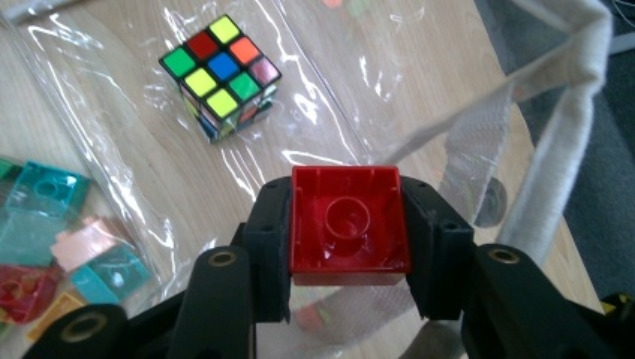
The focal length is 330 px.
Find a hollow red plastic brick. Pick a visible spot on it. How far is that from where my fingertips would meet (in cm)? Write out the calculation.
Where the fingertips would meet: at (342, 198), depth ≈ 11.2 cm
Hollow red plastic brick: at (349, 250), depth ≈ 9.1 cm
Forward = object depth - fingertip depth = 9.1 - 11.2 = -2.1 cm
Right of the fingertips ≈ 0.0 cm
Down from the fingertips ≈ 1.3 cm
Total distance = √(forward² + right² + down²) = √((-2.1)² + 0.0² + 1.3²) = 2.5 cm
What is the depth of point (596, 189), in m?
1.233
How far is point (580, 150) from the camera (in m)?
0.081
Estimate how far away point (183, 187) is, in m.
0.249
